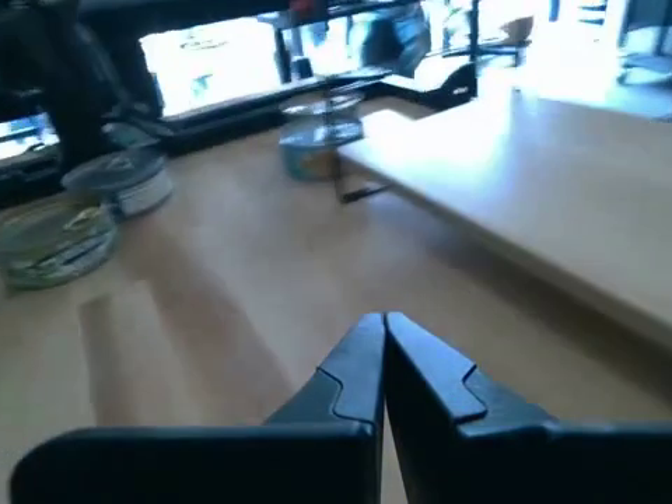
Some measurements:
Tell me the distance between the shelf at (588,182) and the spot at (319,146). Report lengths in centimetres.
21.8 cm
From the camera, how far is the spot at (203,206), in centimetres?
39.8 cm
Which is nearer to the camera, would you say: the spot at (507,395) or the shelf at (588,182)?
the spot at (507,395)
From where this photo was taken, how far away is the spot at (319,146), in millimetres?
399 mm
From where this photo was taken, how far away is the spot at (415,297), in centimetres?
26.5 cm
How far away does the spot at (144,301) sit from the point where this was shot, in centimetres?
29.2 cm
